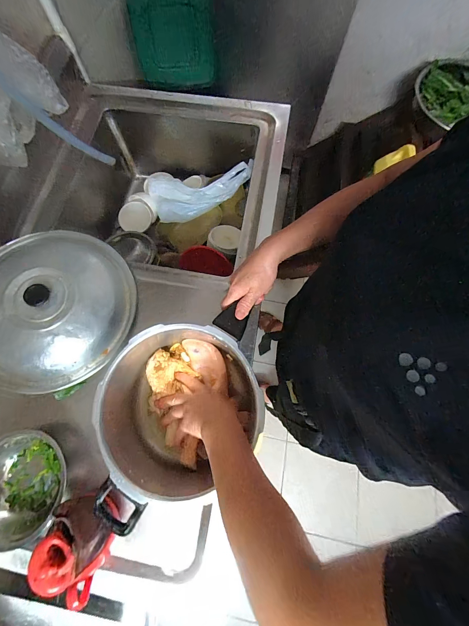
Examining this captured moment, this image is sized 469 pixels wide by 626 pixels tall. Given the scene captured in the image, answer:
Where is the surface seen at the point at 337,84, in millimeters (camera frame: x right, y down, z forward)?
(436, -976, 1087)

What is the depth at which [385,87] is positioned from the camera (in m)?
1.14

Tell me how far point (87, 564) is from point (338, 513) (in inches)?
45.39

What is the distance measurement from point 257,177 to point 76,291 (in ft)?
1.68

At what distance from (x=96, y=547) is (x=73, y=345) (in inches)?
12.47

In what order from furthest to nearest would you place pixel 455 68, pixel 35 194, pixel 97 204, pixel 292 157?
pixel 292 157 > pixel 455 68 > pixel 97 204 > pixel 35 194

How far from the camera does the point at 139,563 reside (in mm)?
497

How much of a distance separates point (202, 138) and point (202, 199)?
19.5 cm

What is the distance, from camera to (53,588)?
1.235 feet

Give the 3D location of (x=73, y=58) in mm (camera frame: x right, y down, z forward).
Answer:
(-449, -711, 667)

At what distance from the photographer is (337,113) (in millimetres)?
1209

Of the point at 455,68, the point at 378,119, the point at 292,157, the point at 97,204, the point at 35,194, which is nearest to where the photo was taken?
the point at 35,194

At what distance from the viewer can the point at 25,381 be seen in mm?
511

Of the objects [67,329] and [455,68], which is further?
[455,68]

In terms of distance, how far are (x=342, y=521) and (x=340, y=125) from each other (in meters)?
1.76

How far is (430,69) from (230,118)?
2.757 ft

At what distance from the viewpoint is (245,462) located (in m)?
0.35

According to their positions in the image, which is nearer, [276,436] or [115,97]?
[115,97]

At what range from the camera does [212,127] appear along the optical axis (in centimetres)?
74.8

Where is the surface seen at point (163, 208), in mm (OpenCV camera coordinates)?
(-241, -362, 874)

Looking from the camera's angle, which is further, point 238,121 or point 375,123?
point 375,123

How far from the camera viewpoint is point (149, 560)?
0.49 meters

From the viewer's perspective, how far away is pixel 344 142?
4.388 feet
